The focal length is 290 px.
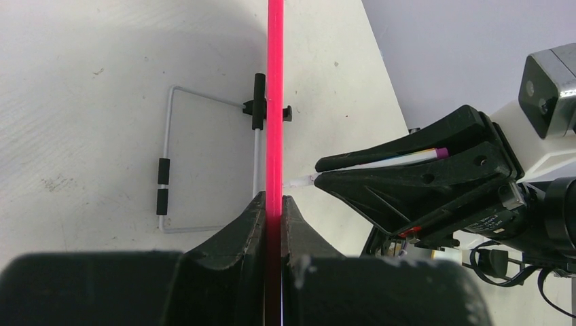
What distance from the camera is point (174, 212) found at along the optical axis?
30.9 centimetres

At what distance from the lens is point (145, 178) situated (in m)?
0.288

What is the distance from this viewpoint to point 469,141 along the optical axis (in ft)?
0.688

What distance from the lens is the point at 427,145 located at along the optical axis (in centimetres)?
21.6

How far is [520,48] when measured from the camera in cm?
56.8

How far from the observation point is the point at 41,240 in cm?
22.9

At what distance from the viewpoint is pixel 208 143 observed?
341 mm

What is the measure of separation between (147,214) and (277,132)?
0.735 feet

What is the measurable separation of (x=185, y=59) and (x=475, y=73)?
2.051 ft

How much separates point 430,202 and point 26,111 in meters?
0.314

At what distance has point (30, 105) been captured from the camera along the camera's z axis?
22.6cm

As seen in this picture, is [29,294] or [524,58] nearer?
[29,294]

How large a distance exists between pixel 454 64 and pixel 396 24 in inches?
6.25

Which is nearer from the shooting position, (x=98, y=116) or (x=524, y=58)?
(x=98, y=116)

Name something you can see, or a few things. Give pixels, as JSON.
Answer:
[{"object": "wire stand", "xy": [167, 170]}]

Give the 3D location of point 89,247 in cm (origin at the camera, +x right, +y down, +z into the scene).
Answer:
(-17.1, 7.0, 25.3)

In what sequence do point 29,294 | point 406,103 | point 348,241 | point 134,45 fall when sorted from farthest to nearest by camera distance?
1. point 406,103
2. point 348,241
3. point 134,45
4. point 29,294

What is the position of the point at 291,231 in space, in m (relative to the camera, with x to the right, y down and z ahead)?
(0.002, 0.021, 0.094)
